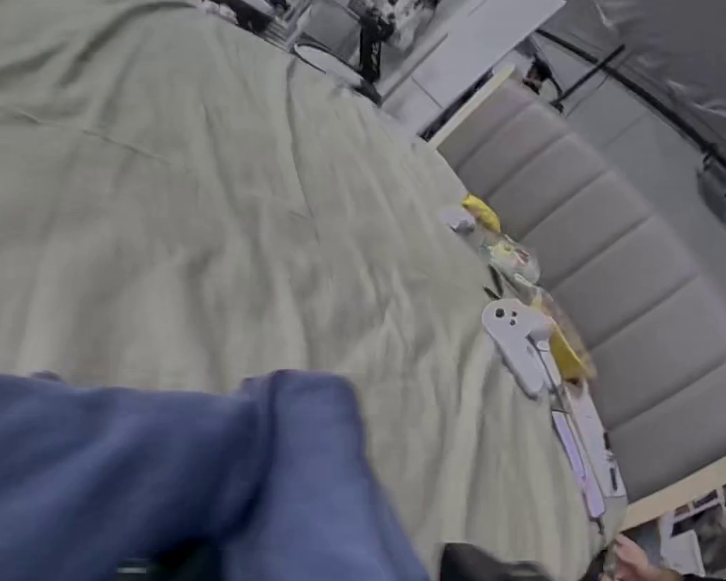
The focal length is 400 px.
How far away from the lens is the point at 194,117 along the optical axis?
329mm

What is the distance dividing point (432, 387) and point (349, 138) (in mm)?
457

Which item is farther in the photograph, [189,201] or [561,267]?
[561,267]

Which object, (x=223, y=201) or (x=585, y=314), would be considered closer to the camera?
(x=223, y=201)

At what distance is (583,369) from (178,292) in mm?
598

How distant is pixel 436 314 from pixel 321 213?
5.97 inches

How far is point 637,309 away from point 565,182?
0.34 metres

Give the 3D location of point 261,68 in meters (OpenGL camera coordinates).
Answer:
(-0.155, 0.369, -0.591)

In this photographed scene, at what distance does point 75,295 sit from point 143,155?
0.453 ft

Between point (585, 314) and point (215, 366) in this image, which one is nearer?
point (215, 366)

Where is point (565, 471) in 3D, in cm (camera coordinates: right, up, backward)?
(25.2, -20.7, -41.7)

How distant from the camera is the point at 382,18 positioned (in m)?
2.35

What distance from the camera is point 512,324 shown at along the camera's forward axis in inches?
19.31

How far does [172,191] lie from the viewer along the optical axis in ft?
0.79

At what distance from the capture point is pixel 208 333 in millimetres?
189

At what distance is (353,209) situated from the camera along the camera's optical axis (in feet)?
1.42

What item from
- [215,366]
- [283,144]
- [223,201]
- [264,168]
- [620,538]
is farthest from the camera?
[620,538]

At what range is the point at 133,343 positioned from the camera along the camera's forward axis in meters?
0.15

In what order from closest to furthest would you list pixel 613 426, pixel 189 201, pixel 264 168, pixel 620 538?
pixel 189 201 < pixel 264 168 < pixel 620 538 < pixel 613 426

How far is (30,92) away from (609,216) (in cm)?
94.5

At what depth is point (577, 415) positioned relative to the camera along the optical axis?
1.901ft

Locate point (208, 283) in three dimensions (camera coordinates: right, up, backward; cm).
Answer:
(-8.5, 0.6, -21.2)

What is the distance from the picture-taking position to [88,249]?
168 millimetres
